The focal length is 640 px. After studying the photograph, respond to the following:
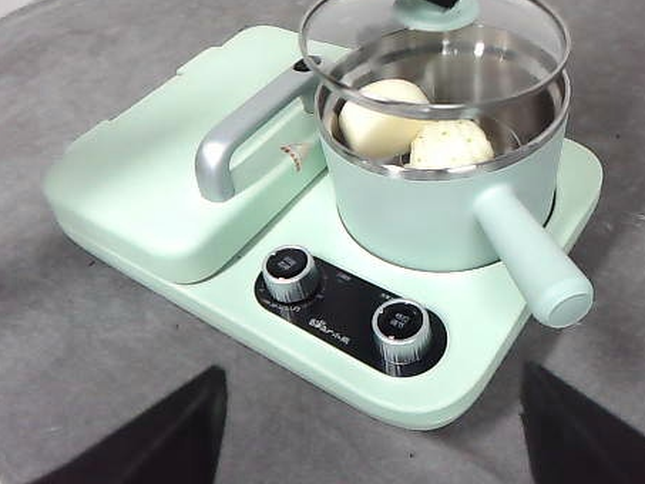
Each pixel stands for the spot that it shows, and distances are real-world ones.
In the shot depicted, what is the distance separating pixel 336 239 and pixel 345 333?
0.260 feet

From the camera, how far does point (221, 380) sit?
12.8 cm

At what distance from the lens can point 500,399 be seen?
0.397 metres

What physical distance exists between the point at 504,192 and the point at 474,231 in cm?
3.2

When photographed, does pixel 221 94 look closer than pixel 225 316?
No

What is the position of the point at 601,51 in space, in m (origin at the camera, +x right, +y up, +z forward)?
(0.281, 0.192, 0.627)

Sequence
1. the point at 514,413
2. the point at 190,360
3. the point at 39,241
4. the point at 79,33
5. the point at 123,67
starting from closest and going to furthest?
the point at 514,413 → the point at 190,360 → the point at 39,241 → the point at 123,67 → the point at 79,33

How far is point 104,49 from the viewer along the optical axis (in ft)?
2.607

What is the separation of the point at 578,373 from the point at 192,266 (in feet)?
0.839

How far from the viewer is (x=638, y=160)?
20.35 inches

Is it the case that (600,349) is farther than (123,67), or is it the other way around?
(123,67)

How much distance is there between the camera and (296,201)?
47.2 cm

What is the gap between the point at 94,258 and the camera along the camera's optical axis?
547mm

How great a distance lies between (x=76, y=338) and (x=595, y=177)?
39.4 cm

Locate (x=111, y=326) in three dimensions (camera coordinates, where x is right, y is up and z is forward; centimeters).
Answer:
(-15.6, -6.3, 49.3)

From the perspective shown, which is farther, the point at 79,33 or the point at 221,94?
the point at 79,33

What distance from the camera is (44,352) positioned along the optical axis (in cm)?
48.8

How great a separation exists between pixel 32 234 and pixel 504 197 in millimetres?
421

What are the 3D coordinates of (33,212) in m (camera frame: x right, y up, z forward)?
(-0.259, 0.027, 0.601)

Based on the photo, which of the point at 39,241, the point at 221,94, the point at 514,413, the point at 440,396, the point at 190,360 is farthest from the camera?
the point at 39,241

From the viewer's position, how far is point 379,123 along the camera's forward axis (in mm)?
409

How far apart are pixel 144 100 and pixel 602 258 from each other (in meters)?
0.379

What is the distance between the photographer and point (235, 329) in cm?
41.4
